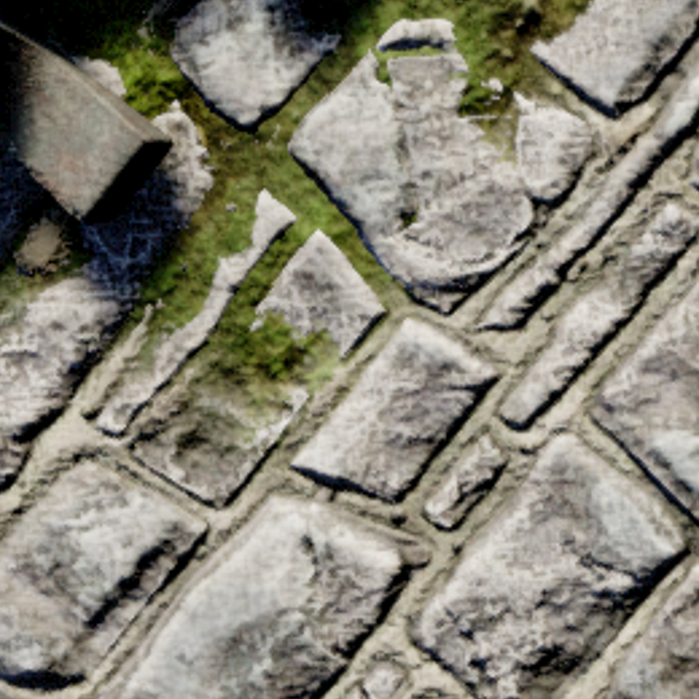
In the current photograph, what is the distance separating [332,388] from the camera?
2903 millimetres

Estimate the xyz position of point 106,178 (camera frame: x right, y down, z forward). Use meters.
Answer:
(-0.69, -0.52, 2.68)

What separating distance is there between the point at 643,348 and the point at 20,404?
1992 millimetres

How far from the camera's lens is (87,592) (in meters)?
3.22

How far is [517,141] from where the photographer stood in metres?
2.60

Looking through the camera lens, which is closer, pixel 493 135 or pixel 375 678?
pixel 493 135

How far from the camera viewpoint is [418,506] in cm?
295

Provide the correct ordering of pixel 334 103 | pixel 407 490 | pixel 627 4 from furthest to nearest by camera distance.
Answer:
pixel 407 490, pixel 334 103, pixel 627 4

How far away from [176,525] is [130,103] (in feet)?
4.45

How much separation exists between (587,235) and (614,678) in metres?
1.48

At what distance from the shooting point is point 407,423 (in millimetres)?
2887

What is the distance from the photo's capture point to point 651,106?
2.49m

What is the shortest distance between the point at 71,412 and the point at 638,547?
187 cm

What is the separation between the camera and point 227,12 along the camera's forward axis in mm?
2663

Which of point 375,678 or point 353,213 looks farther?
point 375,678

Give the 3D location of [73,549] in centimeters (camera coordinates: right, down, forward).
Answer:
(-83, 59, 319)

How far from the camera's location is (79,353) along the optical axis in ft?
9.91

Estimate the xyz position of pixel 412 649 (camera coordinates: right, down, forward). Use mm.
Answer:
(243, 947, 3075)

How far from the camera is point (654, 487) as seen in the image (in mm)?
2794

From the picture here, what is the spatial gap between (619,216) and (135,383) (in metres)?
1.63

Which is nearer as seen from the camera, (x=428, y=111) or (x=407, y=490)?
(x=428, y=111)

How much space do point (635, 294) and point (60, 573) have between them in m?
2.05

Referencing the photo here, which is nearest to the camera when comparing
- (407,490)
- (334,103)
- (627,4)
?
(627,4)
